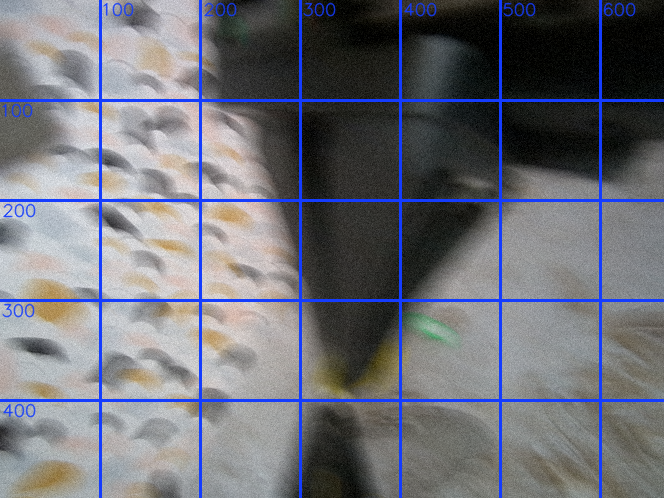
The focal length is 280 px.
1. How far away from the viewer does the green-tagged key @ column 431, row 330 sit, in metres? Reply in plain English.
I'd estimate 0.339 m.
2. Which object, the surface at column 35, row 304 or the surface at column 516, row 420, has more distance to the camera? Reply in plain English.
The surface at column 35, row 304, it's more distant.
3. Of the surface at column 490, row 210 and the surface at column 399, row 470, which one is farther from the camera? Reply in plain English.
I'd go with the surface at column 399, row 470.
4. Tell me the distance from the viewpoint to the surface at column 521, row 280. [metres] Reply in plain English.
I'd estimate 0.327 m.
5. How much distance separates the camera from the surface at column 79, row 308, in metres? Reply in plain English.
Around 0.441 m.
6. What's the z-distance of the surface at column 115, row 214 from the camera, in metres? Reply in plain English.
Roughly 0.481 m from the viewpoint.
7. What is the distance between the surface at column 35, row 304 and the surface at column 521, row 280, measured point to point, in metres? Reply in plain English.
Looks like 0.680 m.
